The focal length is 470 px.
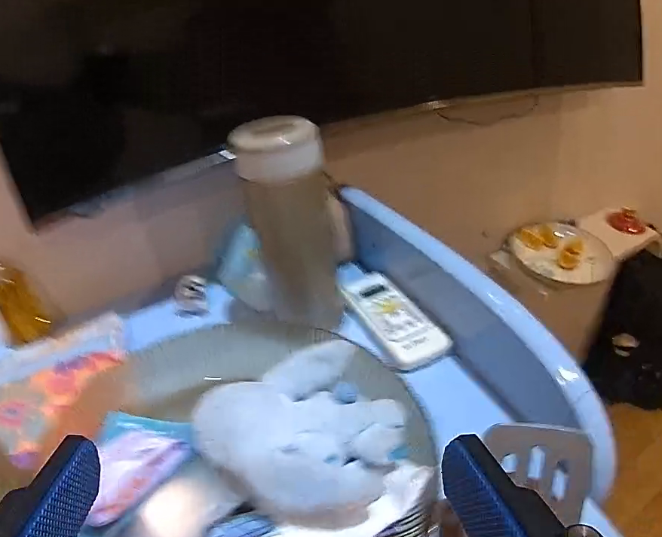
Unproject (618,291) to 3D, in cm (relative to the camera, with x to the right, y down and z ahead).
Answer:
(78.3, 4.1, 108.6)

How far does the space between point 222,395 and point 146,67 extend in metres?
0.296

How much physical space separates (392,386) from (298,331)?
10.2 cm

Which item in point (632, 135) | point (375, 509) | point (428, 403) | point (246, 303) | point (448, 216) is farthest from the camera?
point (632, 135)

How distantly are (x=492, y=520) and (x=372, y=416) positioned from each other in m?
0.207

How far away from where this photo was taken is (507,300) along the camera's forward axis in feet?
1.158

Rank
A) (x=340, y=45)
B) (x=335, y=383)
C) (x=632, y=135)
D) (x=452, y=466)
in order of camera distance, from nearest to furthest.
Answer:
(x=452, y=466) < (x=335, y=383) < (x=340, y=45) < (x=632, y=135)

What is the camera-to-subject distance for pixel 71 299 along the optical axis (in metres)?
0.532

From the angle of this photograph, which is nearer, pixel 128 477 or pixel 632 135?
pixel 128 477

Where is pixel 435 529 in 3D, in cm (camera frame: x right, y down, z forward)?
(7.8, 17.7, 27.9)

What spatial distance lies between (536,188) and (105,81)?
2.508 ft

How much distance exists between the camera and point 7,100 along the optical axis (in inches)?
12.66

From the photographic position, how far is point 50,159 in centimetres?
36.5

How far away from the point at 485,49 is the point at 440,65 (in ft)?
0.257

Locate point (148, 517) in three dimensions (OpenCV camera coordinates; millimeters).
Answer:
(-104, 146, 228)

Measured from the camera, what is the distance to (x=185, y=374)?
377 millimetres

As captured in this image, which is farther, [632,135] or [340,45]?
[632,135]

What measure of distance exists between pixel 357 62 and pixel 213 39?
15.5cm

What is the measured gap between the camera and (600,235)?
883 mm

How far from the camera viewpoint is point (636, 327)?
1.068 meters

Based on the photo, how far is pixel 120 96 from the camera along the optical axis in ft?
1.221

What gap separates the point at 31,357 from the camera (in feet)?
1.509
